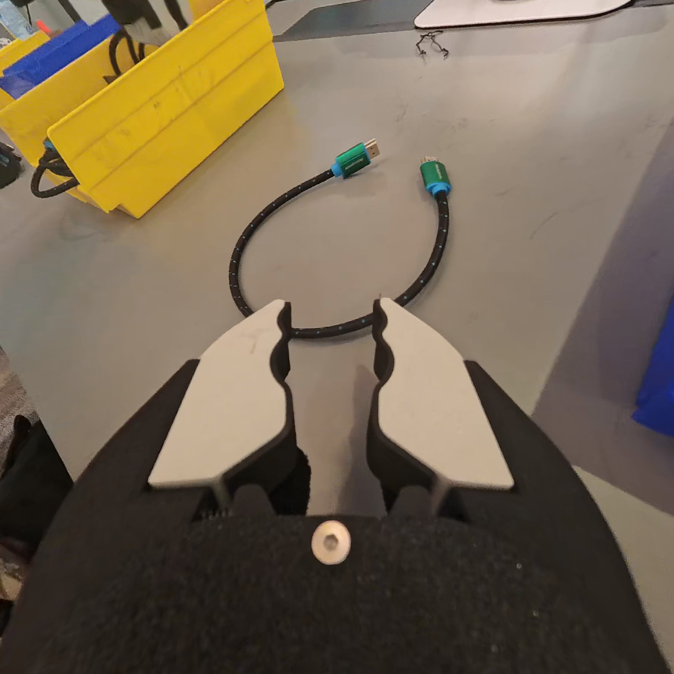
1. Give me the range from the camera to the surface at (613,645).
4.5 cm.
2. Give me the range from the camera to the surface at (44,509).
28.9 cm.
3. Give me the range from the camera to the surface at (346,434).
16.9 cm.
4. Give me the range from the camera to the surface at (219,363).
9.1 cm.
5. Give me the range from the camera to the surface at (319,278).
22.9 cm.
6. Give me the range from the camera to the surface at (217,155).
37.0 cm.
